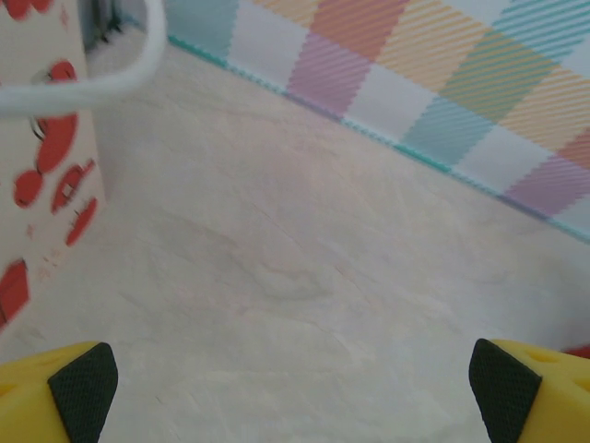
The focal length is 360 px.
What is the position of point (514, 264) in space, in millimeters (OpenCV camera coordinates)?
(277, 51, 442)

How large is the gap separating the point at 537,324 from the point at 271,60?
44.8cm

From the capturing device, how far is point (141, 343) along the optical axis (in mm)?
262

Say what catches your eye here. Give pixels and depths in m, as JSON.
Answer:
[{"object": "red-printed paper bag", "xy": [41, 185], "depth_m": 0.195}]

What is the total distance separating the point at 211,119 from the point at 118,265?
0.650ft

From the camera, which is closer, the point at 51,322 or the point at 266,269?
the point at 51,322

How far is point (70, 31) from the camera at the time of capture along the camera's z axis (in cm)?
16.9

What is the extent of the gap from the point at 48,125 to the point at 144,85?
9.77 inches

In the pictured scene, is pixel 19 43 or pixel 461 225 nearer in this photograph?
pixel 19 43

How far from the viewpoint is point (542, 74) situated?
0.398 meters

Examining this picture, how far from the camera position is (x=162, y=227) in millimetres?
316

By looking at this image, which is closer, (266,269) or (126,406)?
(126,406)

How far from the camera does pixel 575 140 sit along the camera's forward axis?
0.444 m

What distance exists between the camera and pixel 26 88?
152 millimetres

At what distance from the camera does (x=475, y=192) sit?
19.49 inches

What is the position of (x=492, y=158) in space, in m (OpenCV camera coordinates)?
(0.278, -0.088, 0.492)

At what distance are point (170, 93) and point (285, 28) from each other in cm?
15.9

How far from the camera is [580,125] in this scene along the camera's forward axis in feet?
1.406
